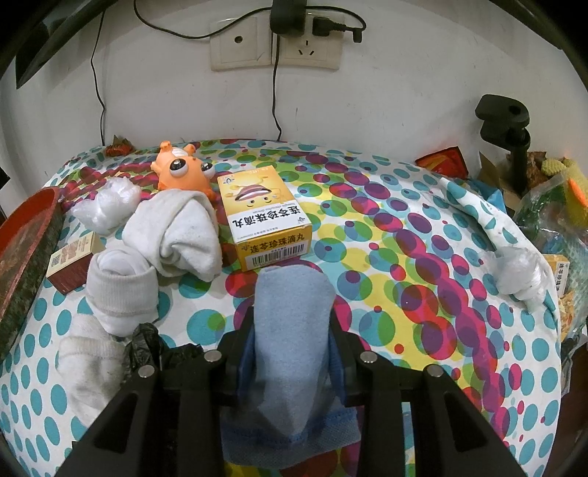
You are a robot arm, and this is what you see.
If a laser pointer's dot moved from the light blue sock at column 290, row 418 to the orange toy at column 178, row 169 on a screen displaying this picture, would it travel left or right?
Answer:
left
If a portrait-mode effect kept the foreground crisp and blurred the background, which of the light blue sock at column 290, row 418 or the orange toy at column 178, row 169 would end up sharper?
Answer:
the light blue sock
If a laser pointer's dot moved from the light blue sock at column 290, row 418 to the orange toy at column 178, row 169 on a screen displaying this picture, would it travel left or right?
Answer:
left
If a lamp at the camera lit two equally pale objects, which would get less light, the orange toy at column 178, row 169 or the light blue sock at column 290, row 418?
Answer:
the orange toy
